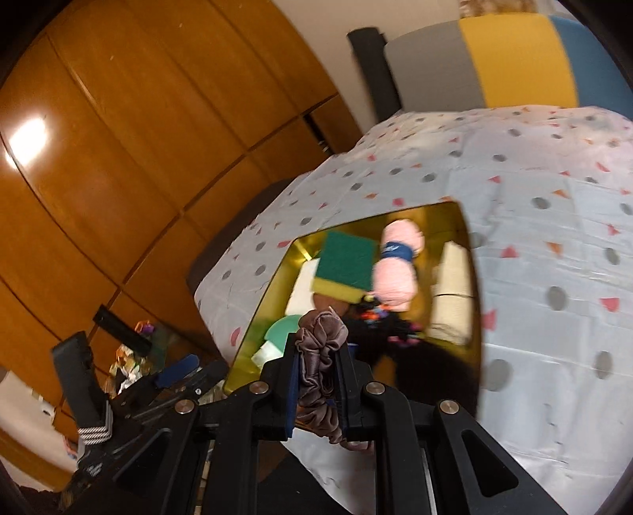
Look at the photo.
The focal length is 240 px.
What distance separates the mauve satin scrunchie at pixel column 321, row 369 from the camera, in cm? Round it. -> 10 centimetres.
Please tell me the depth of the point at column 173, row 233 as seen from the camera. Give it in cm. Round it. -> 83 centimetres.
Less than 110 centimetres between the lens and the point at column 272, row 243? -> Yes.
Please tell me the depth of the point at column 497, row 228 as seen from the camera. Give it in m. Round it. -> 0.26 metres.
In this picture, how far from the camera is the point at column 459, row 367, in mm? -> 159 millimetres.
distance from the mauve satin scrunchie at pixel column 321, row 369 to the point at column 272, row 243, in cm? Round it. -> 49 centimetres.
